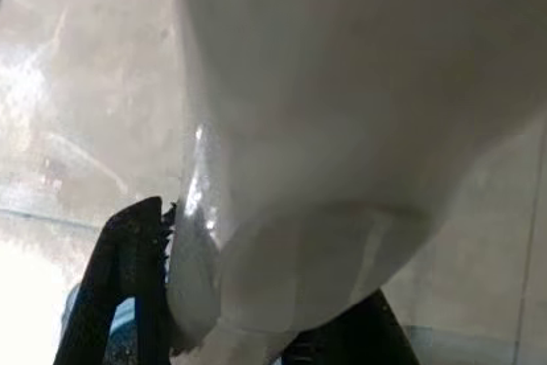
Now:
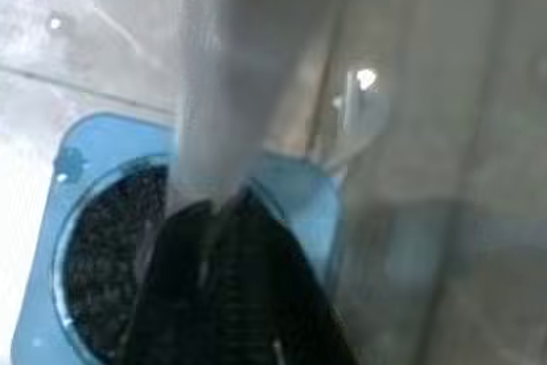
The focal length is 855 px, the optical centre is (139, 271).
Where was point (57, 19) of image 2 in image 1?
[49, 164]
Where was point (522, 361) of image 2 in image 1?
out of view
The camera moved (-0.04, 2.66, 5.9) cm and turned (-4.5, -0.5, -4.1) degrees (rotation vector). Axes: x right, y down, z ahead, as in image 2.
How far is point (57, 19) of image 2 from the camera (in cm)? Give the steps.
In image 1: (49, 164)
Lens distortion: small
With the camera's turn undone = (49, 164) rotated by (4.5, 0.5, 4.1) degrees = (66, 89)
Disparity in y = 89 - 19 = 70 px
Pixels from centre = 89 - 271 = -182 px
Depth = (focal length * move down - pixels from centre * move ahead) / disparity = (855 * 2.66 - (-182) * 5.9) / 70 = (2274.3 - (-1073.8)) / 70 = 3348.1 / 70 = 47.8 cm
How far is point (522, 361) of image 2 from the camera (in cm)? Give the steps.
In image 1: out of view, so can't triangulate
Depth by eye ~ 46.5 cm
